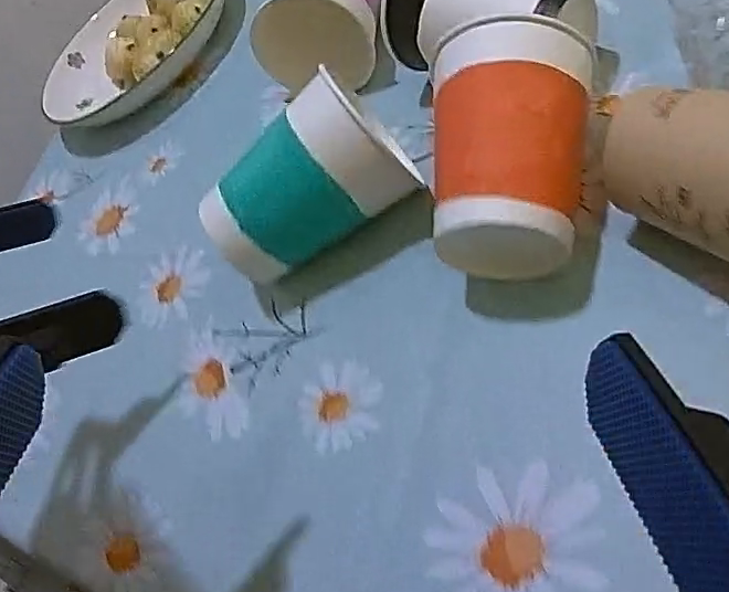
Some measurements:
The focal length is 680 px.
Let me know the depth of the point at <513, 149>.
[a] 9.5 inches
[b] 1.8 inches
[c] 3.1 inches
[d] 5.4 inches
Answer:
a
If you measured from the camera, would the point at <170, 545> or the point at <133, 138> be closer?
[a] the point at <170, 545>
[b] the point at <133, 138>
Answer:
a
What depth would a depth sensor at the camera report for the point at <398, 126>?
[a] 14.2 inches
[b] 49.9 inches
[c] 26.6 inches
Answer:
a
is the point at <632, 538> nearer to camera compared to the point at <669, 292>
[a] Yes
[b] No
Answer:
a
